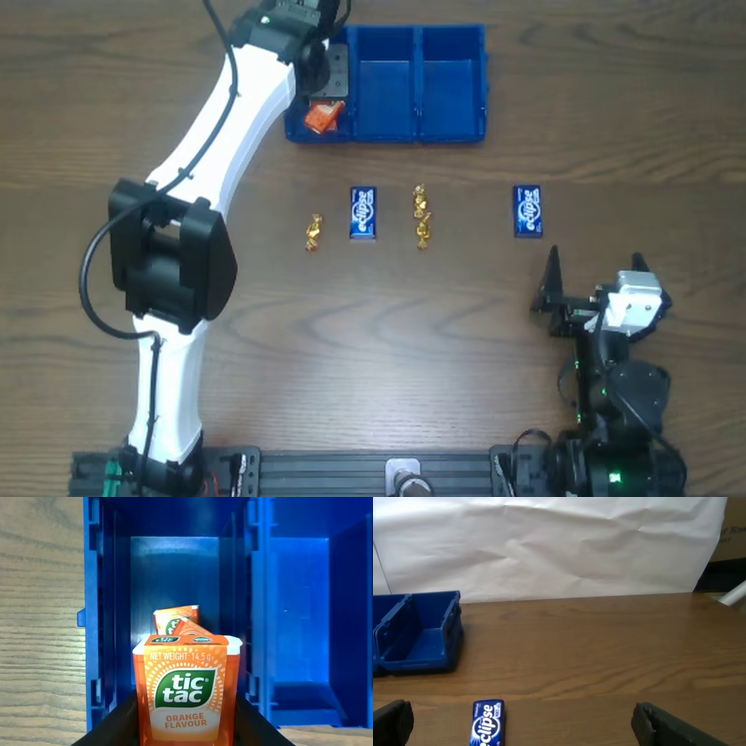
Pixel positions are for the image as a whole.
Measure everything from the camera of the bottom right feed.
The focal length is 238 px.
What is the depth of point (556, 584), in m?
0.607
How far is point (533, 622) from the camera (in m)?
0.518
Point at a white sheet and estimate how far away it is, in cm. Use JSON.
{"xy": [540, 547], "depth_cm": 55.5}
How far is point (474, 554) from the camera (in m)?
0.550
